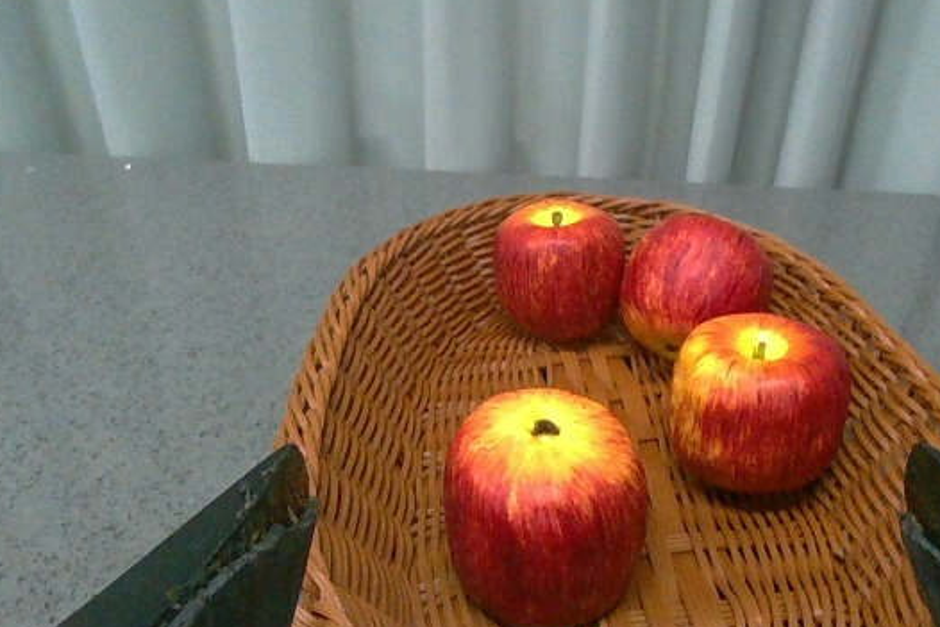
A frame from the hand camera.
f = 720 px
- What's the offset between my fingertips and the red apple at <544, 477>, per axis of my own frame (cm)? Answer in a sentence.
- It needs 0.5 centimetres to the left, 8.1 centimetres down and 8.0 centimetres forward.
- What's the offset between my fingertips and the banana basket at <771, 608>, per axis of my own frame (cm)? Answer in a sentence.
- It needs 7.4 centimetres to the right, 14.3 centimetres down and 8.2 centimetres forward.
